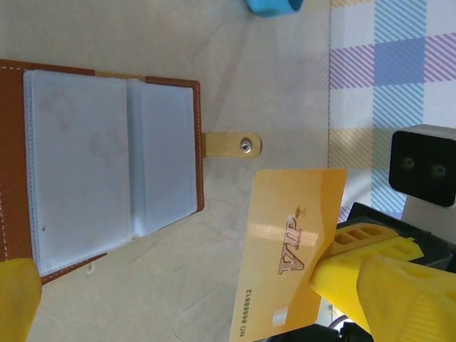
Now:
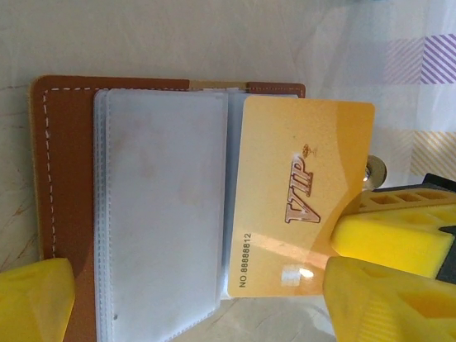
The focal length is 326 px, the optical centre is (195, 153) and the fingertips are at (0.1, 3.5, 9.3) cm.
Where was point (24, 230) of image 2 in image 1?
out of view
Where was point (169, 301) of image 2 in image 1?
[86, 226]
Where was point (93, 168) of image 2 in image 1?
[25, 123]
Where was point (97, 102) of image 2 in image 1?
[25, 77]
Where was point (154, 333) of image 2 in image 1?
[75, 249]
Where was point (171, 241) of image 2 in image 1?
[85, 181]
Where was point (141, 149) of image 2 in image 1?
[58, 112]
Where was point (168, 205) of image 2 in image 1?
[81, 154]
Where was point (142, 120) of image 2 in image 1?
[58, 92]
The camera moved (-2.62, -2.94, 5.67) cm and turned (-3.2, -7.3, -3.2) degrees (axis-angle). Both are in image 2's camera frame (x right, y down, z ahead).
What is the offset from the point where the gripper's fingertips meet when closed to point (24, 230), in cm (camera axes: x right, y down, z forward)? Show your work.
In image 1: out of view, so can't triangulate
Estimated depth ≈ 8.8 cm
Right of the camera = (x - centre x) * depth / focal length = (24 - 195) * 8.8 / 326 = -4.6 cm
Down from the camera = (y - centre y) * depth / focal length = (230 - 153) * 8.8 / 326 = 2.1 cm
From the fingertips = (right, down, depth) - fingertips = (-4.6, 2.1, 8.8) - (0.1, 3.5, 9.3) = (-4.7, -1.4, -0.5) cm
Is that point where the fingertips would close? maybe
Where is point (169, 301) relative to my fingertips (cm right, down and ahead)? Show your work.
In image 1: (86, 226)
Lens distortion: small
Corrected for the turn = (86, 226) rotated by (3.2, 7.3, 3.2) degrees = (128, 200)
Disparity in y = 200 - 301 = -101 px
Pixels from centre = 200 - 153 = 47 px
Depth = (focal length * move down - pixels from centre * move ahead) / disparity = (326 * (-2.94) - 47 * 5.67) / (-101) = (-958.44 - 266.49) / (-101) = -1224.93 / (-101) = 12.1 cm
Right of the camera = (x - centre x) * depth / focal length = (169 - 195) * 12.1 / 326 = -1.0 cm
Down from the camera = (y - centre y) * depth / focal length = (301 - 153) * 12.1 / 326 = 5.5 cm
From the fingertips = (right, down, depth) - fingertips = (-1.0, 5.5, 12.1) - (0.1, 3.5, 9.3) = (-1.1, 2.0, 2.8) cm
Is that point where the fingertips would close? no
